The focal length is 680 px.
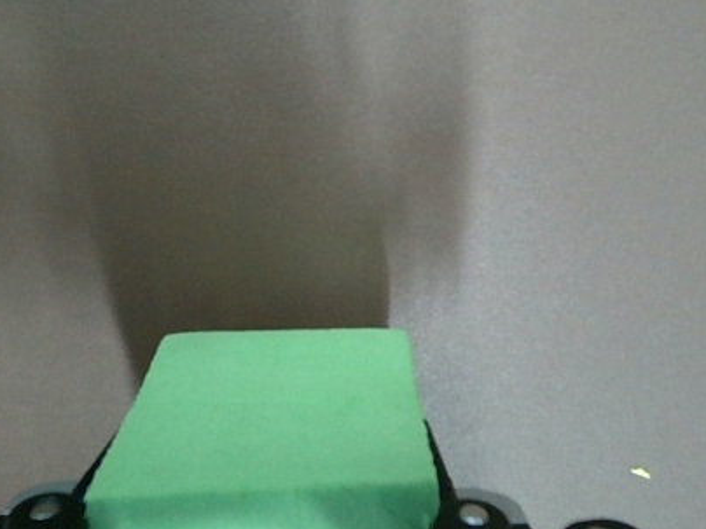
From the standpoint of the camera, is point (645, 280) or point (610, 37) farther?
point (645, 280)

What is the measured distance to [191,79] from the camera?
0.520ft

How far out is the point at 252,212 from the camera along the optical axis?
171 mm

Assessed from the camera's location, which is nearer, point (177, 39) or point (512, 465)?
point (177, 39)

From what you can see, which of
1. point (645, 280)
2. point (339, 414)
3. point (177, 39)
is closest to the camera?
point (339, 414)

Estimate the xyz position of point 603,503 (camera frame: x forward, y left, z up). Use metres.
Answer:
(0.209, -0.074, -0.071)

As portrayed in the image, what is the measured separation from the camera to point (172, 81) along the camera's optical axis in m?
0.158

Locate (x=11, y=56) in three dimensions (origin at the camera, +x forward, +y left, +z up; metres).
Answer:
(0.154, 0.082, 0.050)

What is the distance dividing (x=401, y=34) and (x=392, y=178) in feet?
0.116

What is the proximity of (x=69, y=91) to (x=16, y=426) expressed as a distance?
0.098 metres

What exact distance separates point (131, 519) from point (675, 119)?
0.150 metres

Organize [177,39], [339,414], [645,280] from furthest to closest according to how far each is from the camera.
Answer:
1. [645,280]
2. [177,39]
3. [339,414]

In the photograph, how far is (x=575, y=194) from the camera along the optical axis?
173 millimetres

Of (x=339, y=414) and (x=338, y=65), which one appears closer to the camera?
(x=339, y=414)

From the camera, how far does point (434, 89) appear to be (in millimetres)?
162

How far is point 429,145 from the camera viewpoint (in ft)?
0.548

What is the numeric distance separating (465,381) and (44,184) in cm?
12.3

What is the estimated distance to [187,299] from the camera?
179mm

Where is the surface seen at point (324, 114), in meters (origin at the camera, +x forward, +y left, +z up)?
(0.163, 0.007, 0.037)

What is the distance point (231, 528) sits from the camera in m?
0.112

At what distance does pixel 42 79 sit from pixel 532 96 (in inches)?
4.66

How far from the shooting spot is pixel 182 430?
0.124m

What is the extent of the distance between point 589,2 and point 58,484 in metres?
0.189
